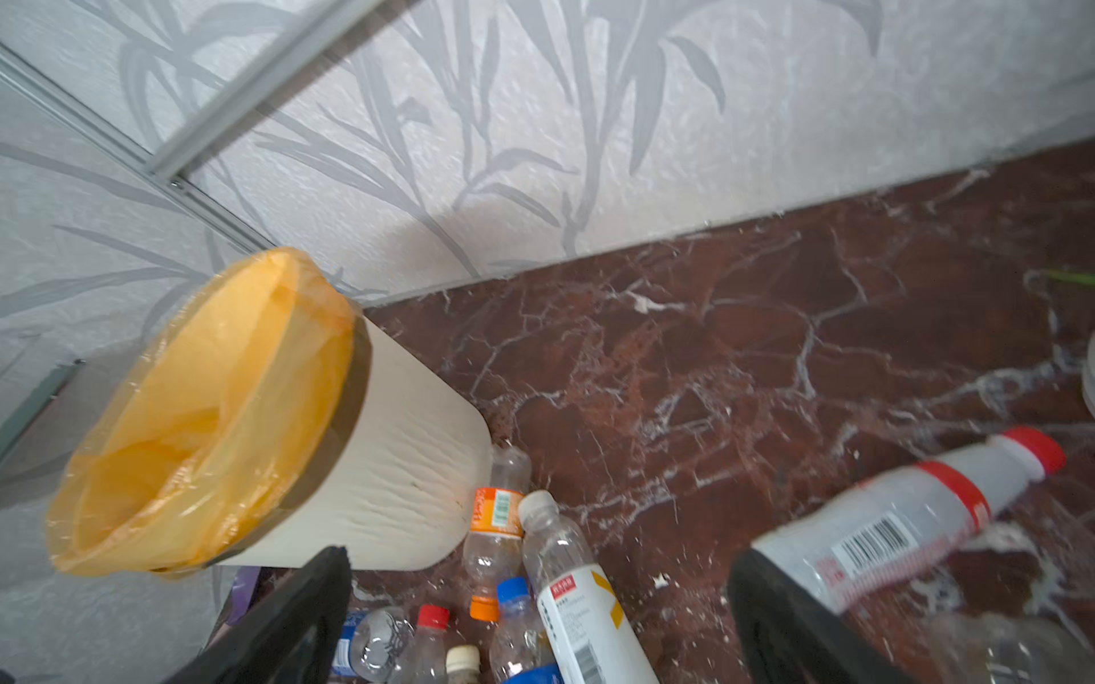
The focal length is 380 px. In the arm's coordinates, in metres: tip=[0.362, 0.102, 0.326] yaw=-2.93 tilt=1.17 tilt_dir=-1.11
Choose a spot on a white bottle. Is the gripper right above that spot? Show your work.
White bottle: pixel (907, 516)
Where the gripper would land: (722, 626)
Offset right in the picture: about 0.135 m
Offset up in the picture: about 0.053 m
Picture right, in the arm's axes = (cos(yaw), sin(yaw)) = (cos(-2.93), sin(-2.93)) = (-0.978, -0.210)
Picture up, in the arm's axes = (-sin(yaw), cos(yaw)) = (0.210, -0.978)
Move = offset right * picture right + offset up * picture up = 0.135 * (-0.978, -0.210) + 0.053 * (0.210, -0.978) = (-0.121, -0.080) m
Goal = tip + move = (0.362, 0.102) + (-0.121, -0.080) = (0.241, 0.022) m
Length of the move = sqrt((-0.121)^2 + (-0.080)^2) = 0.145 m
Lined up (within 0.02 m)? 0.145 >= 0.02, so no
